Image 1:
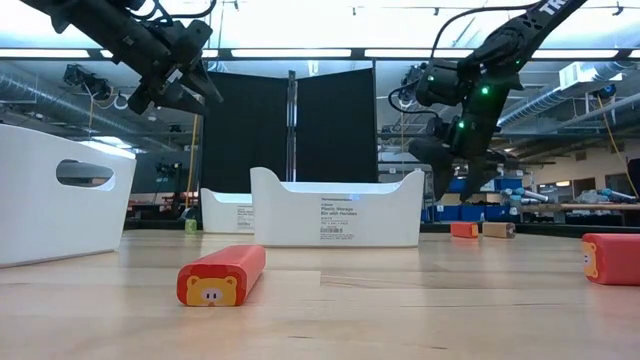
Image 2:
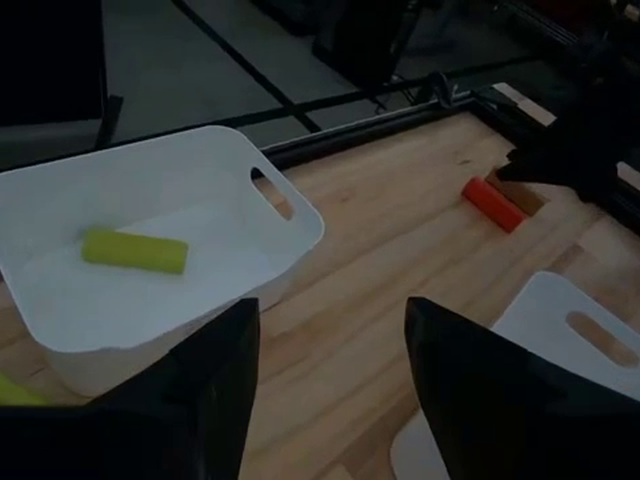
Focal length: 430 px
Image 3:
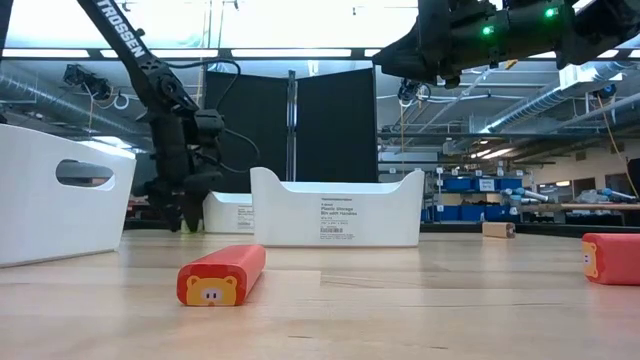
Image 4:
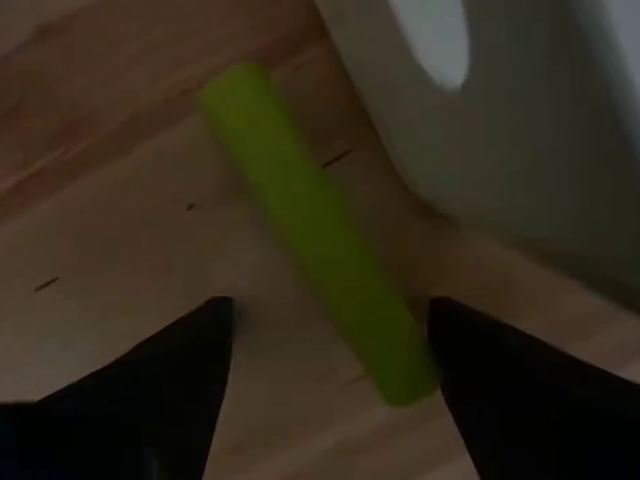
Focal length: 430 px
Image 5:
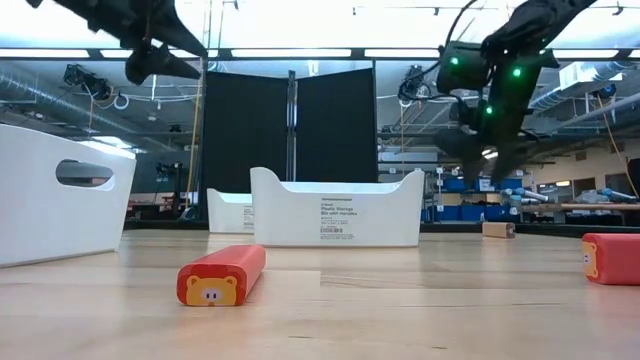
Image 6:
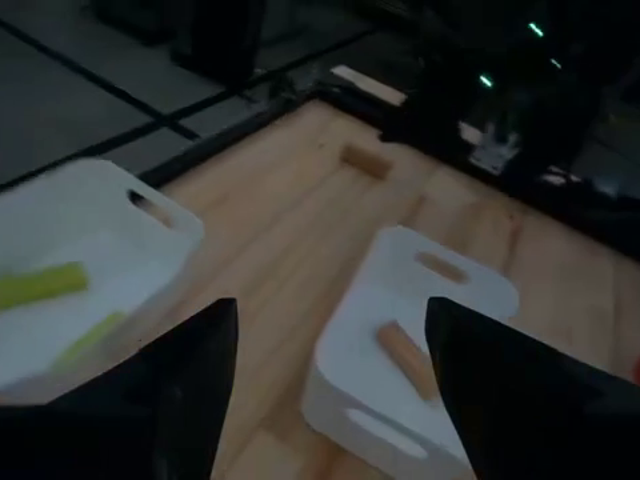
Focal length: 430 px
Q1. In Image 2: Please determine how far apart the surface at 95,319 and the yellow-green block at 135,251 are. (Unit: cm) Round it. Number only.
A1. 6

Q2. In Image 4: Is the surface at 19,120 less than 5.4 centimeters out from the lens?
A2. no

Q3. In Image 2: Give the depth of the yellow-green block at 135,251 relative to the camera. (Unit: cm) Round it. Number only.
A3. 33

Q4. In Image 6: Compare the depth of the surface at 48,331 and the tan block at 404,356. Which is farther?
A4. tan block at 404,356

